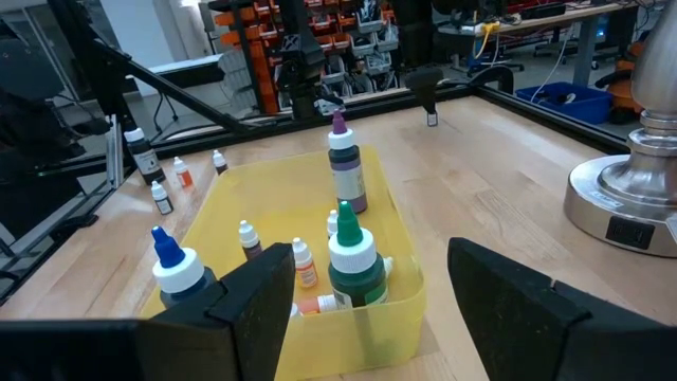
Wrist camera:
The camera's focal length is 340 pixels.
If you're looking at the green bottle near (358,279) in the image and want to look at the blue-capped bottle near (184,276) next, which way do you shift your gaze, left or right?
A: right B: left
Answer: B
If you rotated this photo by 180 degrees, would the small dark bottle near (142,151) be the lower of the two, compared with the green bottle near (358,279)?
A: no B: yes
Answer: B
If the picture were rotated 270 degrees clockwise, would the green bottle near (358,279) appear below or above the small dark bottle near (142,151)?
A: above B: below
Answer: A
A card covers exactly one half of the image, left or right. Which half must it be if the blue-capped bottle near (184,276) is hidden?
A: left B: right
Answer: A
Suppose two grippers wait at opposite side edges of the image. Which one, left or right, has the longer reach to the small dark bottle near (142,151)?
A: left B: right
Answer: B
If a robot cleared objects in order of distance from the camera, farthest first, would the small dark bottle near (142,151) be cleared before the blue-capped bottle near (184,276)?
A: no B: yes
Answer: B
